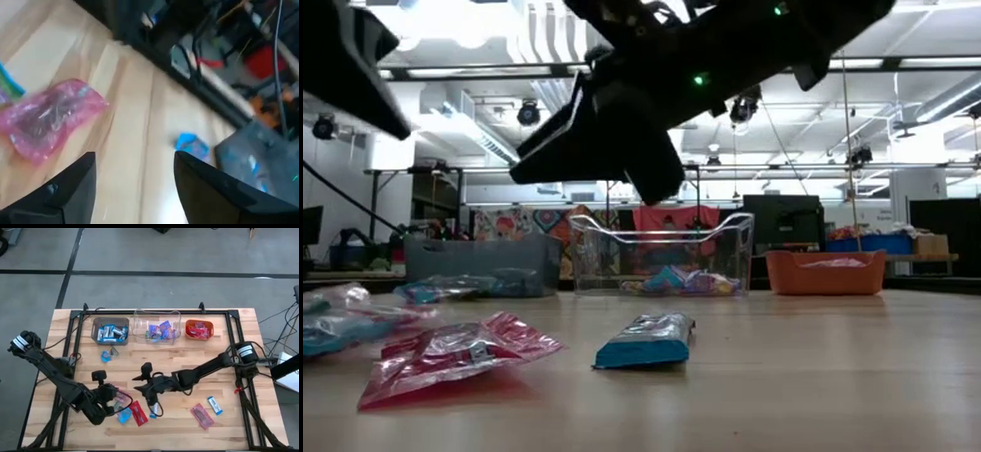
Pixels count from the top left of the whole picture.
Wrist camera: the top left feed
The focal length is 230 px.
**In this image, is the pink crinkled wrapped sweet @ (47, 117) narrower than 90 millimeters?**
yes

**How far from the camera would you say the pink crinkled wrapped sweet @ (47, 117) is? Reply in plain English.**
226 millimeters from the camera.

